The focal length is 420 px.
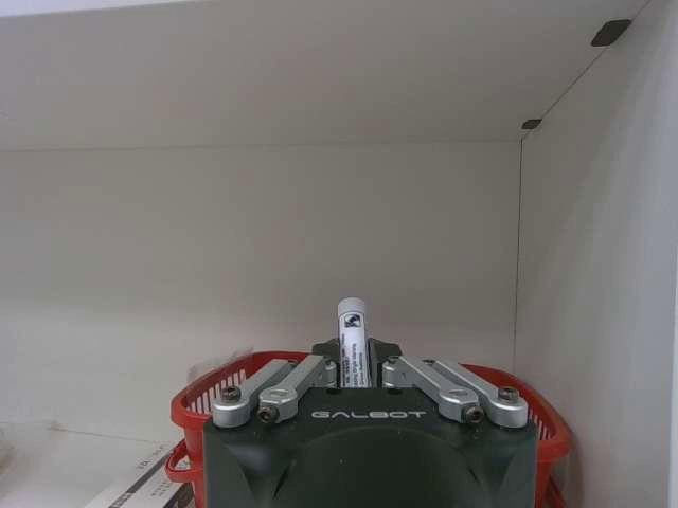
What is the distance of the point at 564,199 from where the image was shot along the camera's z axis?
0.859 ft

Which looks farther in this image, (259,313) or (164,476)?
(259,313)

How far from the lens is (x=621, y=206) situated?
7.46 inches

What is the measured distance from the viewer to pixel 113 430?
46.2 cm

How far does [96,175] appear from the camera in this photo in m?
0.469

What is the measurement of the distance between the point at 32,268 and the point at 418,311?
0.447 meters

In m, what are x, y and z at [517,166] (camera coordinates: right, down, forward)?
(0.170, -0.082, 0.382)

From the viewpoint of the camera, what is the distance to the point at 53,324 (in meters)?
0.480

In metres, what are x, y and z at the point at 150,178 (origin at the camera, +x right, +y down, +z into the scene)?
(-0.200, -0.085, 0.456)

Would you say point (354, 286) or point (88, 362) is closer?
point (354, 286)

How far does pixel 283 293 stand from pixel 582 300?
0.275 meters

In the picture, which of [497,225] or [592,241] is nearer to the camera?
[592,241]

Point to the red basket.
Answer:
(211,396)

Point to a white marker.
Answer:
(352,324)

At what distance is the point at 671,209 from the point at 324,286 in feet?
0.987

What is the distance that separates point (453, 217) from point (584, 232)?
6.72 inches

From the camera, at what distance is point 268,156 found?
0.430 metres

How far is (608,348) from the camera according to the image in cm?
19.6

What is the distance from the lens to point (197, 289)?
445 mm
